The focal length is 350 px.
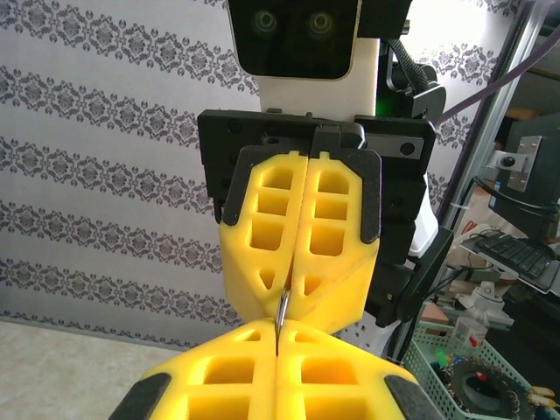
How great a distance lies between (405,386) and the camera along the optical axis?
0.061 m

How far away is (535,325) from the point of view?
326.2 centimetres

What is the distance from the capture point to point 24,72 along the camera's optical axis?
2.130 ft

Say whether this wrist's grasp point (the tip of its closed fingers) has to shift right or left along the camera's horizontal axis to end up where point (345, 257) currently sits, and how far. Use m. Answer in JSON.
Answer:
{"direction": "right", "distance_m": 0.021}

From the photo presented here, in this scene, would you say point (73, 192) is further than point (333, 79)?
Yes

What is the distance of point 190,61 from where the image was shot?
660mm

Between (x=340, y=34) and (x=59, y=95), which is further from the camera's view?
(x=59, y=95)

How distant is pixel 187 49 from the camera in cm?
65.3

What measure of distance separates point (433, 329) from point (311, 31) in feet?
3.488

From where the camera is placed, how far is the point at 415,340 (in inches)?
38.06

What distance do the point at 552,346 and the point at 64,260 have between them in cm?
392.0

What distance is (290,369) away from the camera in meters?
0.067

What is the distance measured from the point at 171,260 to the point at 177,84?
1.241 ft

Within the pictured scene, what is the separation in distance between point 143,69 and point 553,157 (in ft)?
2.542

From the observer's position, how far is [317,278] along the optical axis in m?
0.102

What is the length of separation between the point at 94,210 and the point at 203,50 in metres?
0.404

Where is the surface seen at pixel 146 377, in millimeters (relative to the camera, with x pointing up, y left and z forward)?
(-31, 24, 64)

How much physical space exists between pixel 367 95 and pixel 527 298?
165.58 inches

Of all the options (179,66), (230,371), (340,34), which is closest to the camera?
(230,371)

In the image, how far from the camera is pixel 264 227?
0.374 ft

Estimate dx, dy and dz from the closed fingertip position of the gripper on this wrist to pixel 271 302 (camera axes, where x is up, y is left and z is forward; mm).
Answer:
(9, 2, 5)

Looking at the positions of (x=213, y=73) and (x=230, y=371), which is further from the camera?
(x=213, y=73)

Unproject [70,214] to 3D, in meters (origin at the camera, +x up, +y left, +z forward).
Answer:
(-0.004, 0.440, 0.737)

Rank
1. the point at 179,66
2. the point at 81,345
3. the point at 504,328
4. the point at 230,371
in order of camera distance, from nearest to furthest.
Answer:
the point at 230,371
the point at 179,66
the point at 81,345
the point at 504,328

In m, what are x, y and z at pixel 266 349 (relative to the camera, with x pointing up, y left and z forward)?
(-0.030, 0.002, 0.074)

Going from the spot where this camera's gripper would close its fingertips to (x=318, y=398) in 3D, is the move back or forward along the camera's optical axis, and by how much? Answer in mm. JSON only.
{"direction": "back", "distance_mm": 34}

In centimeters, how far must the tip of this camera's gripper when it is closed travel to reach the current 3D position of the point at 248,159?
6.6
